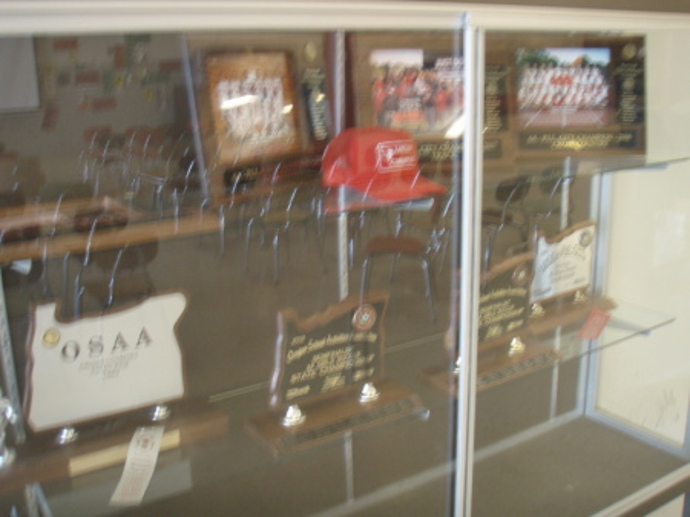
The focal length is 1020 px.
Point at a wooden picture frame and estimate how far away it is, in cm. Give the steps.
Location: (416, 100)
Endpoints: (348, 46), (509, 149)
Size in the image = √((509 - 348)² + (149 - 46)²) = 191 px
True size ≈ 38.3 cm
Depth = focal length · true size / size in the image = 1020 · 38.3 / 191 = 204.5 cm
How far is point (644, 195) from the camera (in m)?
2.65
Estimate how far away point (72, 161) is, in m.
1.84
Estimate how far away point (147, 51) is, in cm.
185.6
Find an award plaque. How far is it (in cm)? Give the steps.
Location: (330, 376)
Endpoints: (273, 450), (387, 295)
Size in the image = √((387 - 273)² + (450 - 295)²) = 192 px
True size ≈ 37.9 cm
Depth = focal length · true size / size in the image = 1020 · 37.9 / 192 = 201.3 cm
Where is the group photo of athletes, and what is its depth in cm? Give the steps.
Location: (565, 86)
Endpoints: (517, 86), (609, 88)
Size in the image = √((609 - 517)² + (88 - 86)²) = 92 px
True size ≈ 20.5 cm
Depth = focal length · true size / size in the image = 1020 · 20.5 / 92 = 227.3 cm
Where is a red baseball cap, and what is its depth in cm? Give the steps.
Location: (377, 164)
Endpoints: (325, 151), (446, 189)
Size in the image = √((446 - 325)² + (189 - 151)²) = 127 px
True size ≈ 25.1 cm
Depth = focal length · true size / size in the image = 1020 · 25.1 / 127 = 201.6 cm
